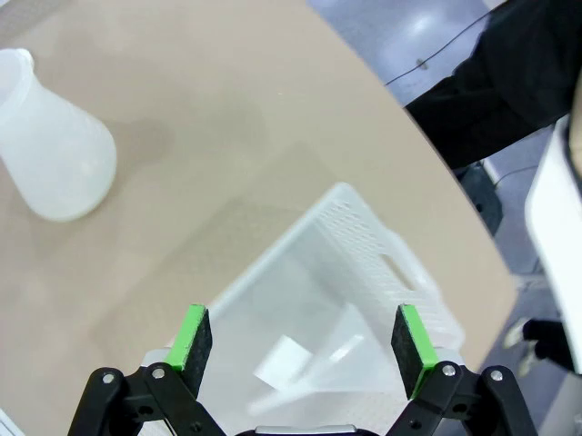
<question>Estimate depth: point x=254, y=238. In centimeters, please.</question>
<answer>Around 31.8 centimeters.</answer>
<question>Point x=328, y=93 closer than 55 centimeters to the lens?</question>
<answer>yes</answer>
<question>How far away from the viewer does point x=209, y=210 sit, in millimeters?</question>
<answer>The depth is 307 millimeters.</answer>
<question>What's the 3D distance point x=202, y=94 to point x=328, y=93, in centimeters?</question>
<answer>It comes to 14.6 centimeters.</answer>
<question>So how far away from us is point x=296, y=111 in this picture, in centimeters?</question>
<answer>Approximately 34.9 centimeters.</answer>
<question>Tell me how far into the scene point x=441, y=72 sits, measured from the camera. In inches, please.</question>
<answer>Maybe 67.8 inches.</answer>
